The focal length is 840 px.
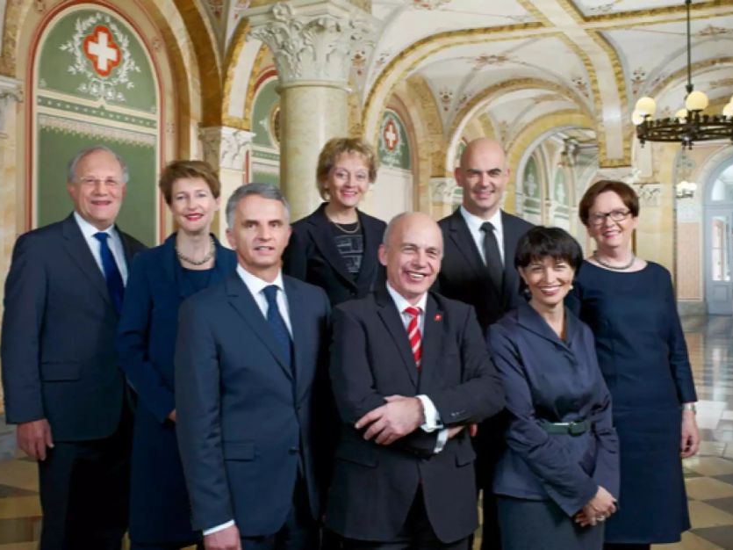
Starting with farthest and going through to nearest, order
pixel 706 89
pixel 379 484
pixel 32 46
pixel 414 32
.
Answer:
pixel 706 89 → pixel 414 32 → pixel 32 46 → pixel 379 484

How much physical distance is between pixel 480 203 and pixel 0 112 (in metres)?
5.06

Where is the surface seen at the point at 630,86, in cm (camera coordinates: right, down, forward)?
(440, -314, 1395)

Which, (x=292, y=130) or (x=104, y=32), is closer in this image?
(x=292, y=130)

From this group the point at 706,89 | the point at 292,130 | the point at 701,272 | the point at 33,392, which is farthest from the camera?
the point at 701,272

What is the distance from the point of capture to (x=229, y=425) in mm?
2395

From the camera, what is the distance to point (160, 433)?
9.31ft

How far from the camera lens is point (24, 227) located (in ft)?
24.5

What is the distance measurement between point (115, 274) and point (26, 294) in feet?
1.09

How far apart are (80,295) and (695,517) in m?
3.79

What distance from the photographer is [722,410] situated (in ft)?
27.7

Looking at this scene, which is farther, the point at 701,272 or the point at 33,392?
the point at 701,272

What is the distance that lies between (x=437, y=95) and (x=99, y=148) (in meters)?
13.3

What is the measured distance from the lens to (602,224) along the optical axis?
3.12 metres

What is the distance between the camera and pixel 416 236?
2.47 meters

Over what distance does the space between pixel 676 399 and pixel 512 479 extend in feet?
2.98

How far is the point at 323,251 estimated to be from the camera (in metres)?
3.24

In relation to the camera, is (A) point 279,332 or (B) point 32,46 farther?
(B) point 32,46

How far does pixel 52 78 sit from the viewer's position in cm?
784

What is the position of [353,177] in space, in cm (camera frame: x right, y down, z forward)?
(-5, -38, 322)

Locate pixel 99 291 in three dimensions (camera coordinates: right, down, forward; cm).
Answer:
(-100, 6, 312)

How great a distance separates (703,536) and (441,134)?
40.5 ft

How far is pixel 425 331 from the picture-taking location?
2.53 metres
